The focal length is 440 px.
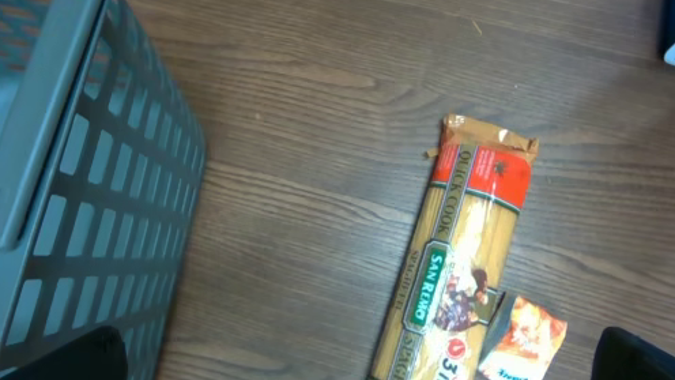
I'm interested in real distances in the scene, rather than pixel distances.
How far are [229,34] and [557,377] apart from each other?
17.91 inches

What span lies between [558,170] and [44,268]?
1.357 feet

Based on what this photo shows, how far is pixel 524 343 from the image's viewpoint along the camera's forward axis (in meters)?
0.363

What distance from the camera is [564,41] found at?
17.52 inches

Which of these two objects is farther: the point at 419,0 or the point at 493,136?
the point at 419,0

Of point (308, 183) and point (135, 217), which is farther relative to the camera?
point (308, 183)

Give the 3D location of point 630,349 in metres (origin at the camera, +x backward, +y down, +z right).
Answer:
(-0.079, 0.030, 0.054)

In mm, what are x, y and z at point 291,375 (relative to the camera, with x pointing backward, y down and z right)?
(-394, 166, -41)

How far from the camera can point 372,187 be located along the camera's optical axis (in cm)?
42.3

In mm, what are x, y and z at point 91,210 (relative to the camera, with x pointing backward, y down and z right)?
(-231, 11, -127)

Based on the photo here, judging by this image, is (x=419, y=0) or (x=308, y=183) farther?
(x=419, y=0)

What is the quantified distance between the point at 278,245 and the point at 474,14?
0.308 m

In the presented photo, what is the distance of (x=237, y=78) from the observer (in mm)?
446

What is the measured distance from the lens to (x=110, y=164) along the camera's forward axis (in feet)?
0.780

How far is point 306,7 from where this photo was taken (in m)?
0.459

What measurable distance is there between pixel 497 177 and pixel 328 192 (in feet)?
0.507

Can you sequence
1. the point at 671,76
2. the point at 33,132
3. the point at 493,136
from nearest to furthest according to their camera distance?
the point at 33,132
the point at 493,136
the point at 671,76

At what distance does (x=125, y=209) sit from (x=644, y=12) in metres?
0.521

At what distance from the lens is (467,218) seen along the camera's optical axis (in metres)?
0.380

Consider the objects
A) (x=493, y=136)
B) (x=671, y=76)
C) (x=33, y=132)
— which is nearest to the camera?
(x=33, y=132)

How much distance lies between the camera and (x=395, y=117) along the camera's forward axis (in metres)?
0.435

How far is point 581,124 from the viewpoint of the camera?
428 millimetres

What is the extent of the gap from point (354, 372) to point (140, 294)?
0.641 feet
